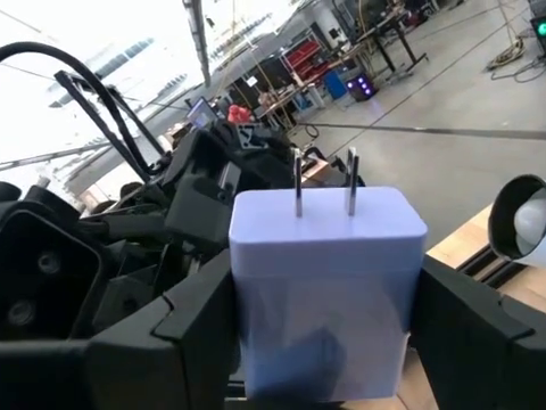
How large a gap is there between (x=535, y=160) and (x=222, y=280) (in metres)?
2.719

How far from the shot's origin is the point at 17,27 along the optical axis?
3793 mm

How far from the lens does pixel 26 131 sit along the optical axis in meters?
4.409

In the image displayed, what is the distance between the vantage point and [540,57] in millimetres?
3402

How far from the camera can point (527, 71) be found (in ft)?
11.001

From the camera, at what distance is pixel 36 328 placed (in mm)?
136

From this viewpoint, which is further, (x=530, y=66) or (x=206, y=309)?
(x=530, y=66)

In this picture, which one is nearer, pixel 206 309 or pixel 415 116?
pixel 206 309

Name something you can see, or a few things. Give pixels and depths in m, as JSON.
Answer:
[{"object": "lavender plug block", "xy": [325, 284], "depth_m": 0.086}]

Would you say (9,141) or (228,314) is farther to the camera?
(9,141)

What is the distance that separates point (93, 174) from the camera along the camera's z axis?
488.4cm

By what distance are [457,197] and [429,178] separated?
492 millimetres

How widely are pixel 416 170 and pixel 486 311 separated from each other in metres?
3.298

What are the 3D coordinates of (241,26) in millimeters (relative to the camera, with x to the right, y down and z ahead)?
(-448, -2585, 5355)

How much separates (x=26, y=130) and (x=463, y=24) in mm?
6266

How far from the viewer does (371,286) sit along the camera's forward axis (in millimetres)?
87

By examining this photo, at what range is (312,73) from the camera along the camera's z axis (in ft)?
18.562

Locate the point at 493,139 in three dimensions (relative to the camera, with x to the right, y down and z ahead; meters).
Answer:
(1.695, -0.504, 2.741)
